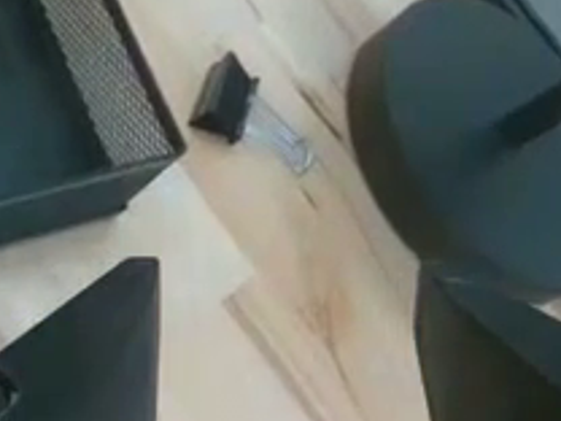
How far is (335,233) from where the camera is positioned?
1.194ft

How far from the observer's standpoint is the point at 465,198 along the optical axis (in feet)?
1.238

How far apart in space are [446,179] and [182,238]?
0.398 feet

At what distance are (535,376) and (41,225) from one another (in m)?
0.220

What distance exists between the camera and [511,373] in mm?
83

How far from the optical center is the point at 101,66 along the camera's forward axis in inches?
11.44

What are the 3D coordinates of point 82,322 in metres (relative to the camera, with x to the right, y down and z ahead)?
(-0.019, 0.011, 0.085)

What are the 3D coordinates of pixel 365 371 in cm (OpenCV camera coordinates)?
(3.1, 6.1, 34.5)

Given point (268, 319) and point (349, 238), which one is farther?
point (349, 238)

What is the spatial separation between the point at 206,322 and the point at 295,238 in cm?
5.7

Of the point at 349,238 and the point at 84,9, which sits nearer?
the point at 84,9

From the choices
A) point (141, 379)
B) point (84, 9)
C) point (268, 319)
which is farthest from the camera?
point (268, 319)

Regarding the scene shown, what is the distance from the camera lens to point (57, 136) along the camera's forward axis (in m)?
0.306

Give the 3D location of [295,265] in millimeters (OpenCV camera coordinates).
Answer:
(5, 21, 346)

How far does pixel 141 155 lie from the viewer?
0.291 metres

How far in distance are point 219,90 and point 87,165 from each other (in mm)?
66

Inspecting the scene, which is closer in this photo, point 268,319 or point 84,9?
point 84,9

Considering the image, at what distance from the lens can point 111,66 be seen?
28.5 cm

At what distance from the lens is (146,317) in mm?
90

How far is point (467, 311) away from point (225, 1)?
308mm

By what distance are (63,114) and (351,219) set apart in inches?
5.11

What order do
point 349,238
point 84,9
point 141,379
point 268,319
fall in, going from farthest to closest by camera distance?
point 349,238 → point 268,319 → point 84,9 → point 141,379

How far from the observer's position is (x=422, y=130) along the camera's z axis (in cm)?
37.9
